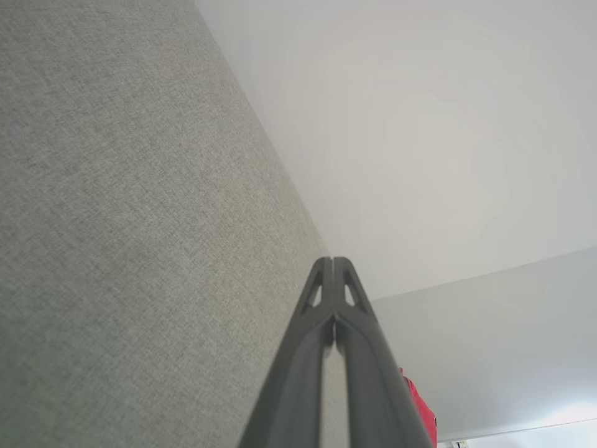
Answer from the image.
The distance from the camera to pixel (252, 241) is 27.7 cm.
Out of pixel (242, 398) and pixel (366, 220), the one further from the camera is pixel (366, 220).
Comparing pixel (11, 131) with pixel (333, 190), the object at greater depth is pixel (333, 190).
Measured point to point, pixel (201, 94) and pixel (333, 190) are 40.3 cm apart.
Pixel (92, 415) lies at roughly 14.0 cm from the camera.
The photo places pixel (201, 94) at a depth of 29.4 cm.
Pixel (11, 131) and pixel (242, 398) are 19.5 cm apart.
